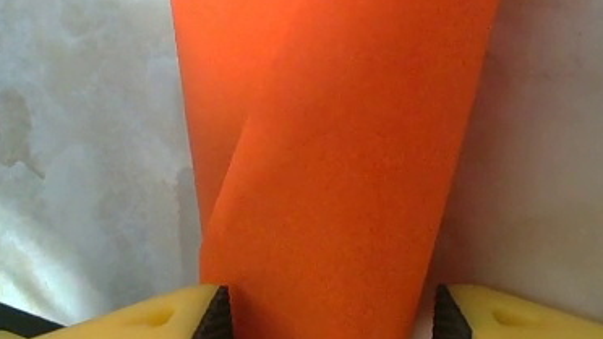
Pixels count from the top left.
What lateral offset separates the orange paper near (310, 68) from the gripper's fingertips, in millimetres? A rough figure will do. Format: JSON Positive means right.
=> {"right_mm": -3}
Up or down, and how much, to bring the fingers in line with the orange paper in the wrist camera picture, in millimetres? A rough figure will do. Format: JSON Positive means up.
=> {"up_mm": 42}
